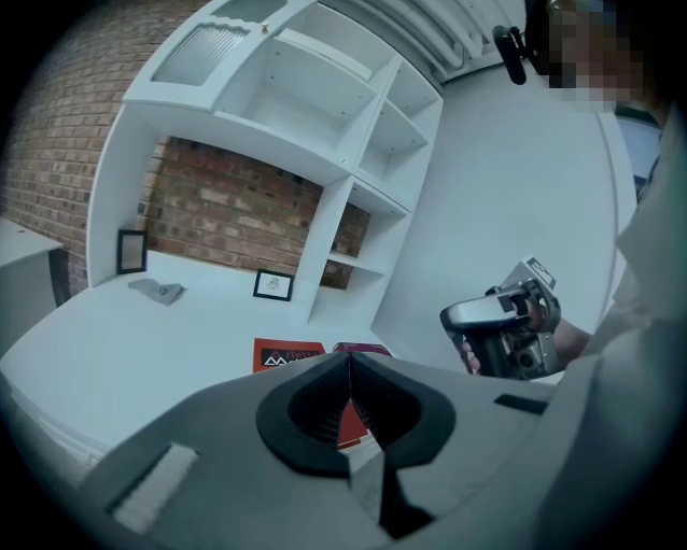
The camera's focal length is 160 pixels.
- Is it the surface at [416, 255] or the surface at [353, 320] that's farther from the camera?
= surface at [416, 255]
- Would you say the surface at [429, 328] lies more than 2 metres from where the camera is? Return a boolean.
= false
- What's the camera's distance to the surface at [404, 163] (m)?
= 0.626
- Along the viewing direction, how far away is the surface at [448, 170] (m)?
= 0.777
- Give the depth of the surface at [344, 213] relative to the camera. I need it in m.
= 0.781
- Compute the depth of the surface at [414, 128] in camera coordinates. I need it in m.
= 0.468
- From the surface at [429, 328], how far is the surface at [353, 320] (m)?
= 0.408
